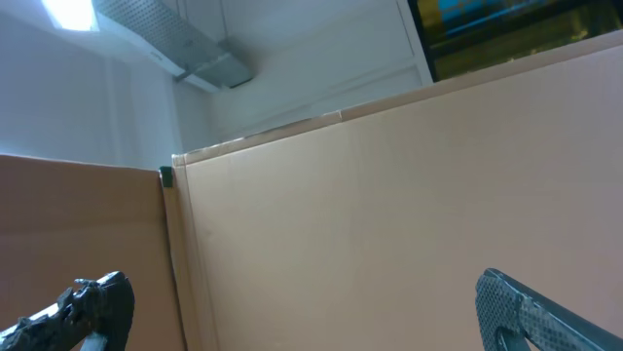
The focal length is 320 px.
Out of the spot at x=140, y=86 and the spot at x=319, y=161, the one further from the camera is the spot at x=140, y=86.
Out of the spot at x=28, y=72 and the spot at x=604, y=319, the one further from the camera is the spot at x=28, y=72.
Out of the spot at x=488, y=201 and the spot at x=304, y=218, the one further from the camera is the spot at x=304, y=218.
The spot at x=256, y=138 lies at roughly 0.900 m from the camera.
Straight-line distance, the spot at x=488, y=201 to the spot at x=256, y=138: 0.609 m.
